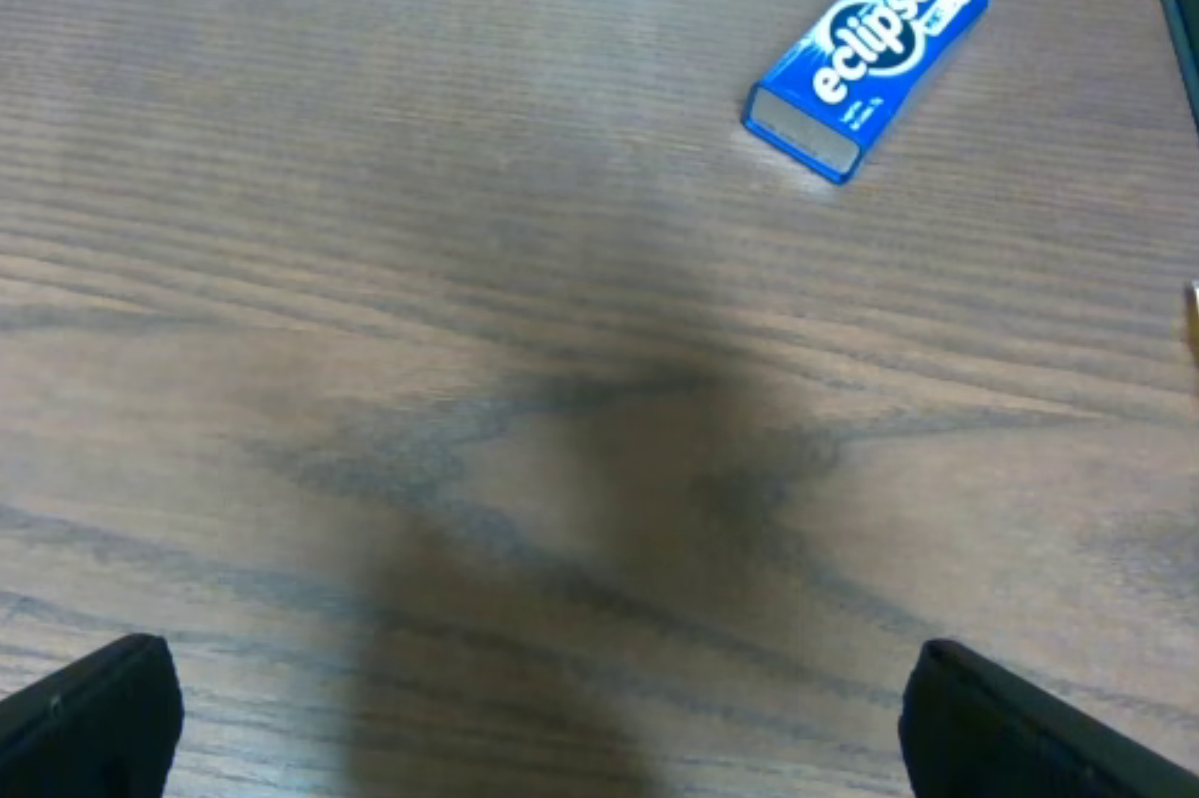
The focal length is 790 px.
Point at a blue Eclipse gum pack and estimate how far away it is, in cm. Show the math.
Location: (824, 105)
Endpoints: (821, 23), (908, 93)
Size in pixels = sqrt((908 - 821)^2 + (93 - 23)^2) = 112 px
True size: about 3.4 cm
Distance from the camera = focal length * true size / size in pixels = 790 * 3.4 / 112 = 24.0 cm
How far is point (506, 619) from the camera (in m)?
0.19
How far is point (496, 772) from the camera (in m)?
0.18
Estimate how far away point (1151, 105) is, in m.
0.25
